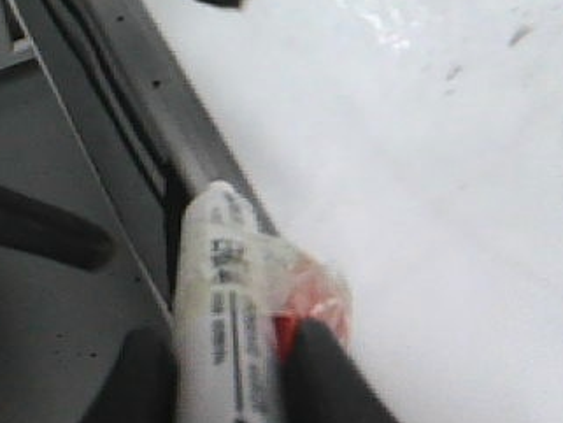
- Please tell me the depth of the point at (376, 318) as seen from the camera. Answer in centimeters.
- Close to 25.1 centimeters.
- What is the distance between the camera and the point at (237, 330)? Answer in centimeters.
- 11.2 centimeters, roughly.
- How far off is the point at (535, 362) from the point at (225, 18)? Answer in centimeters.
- Looks like 14.6 centimeters.
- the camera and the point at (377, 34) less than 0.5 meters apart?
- yep
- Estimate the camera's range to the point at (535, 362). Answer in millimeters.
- Somewhere near 227 millimeters.
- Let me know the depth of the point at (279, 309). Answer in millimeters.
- The point at (279, 309) sits about 124 millimeters away.
